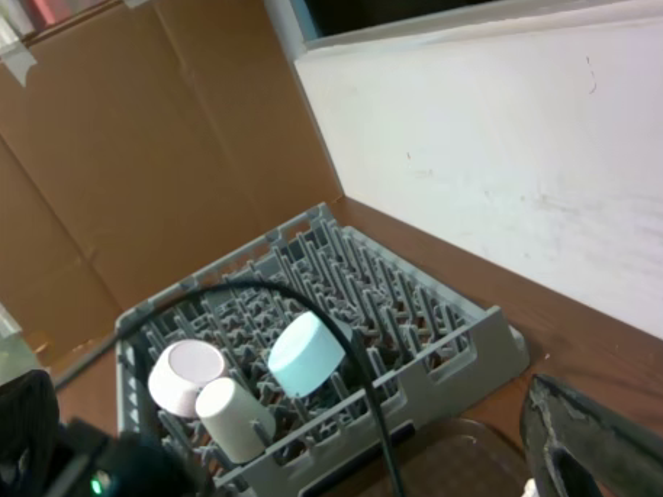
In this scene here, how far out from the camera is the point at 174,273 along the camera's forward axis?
1058 mm

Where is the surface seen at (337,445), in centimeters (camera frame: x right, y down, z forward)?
(0.5, 21.2, 51.2)

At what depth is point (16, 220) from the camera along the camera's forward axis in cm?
88.9

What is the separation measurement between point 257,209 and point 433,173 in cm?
45.2

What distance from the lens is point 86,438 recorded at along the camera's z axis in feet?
0.795

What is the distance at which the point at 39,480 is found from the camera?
0.284 feet

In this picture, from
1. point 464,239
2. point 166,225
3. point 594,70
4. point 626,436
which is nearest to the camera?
point 626,436

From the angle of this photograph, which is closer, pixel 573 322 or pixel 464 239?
pixel 573 322

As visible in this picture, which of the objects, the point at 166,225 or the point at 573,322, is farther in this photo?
the point at 166,225

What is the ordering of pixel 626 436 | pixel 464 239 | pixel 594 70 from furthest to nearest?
pixel 464 239 → pixel 594 70 → pixel 626 436

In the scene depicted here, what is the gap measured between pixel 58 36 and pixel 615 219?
3.096 ft

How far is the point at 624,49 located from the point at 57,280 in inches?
40.23

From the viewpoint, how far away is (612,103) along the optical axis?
46.6cm

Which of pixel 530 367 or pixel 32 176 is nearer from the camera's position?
pixel 530 367

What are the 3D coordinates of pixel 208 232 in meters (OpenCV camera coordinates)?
(-0.285, -0.037, 1.061)

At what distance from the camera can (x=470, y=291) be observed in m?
0.740

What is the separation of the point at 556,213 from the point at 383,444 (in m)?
0.345

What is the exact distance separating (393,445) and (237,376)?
0.841 feet

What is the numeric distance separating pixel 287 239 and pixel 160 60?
447 mm

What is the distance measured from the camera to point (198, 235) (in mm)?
1053

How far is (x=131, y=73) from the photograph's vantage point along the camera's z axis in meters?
0.898

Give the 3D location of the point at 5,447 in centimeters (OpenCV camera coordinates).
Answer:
(-5.6, 3.5, 7.6)

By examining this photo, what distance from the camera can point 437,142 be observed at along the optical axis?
0.745 m
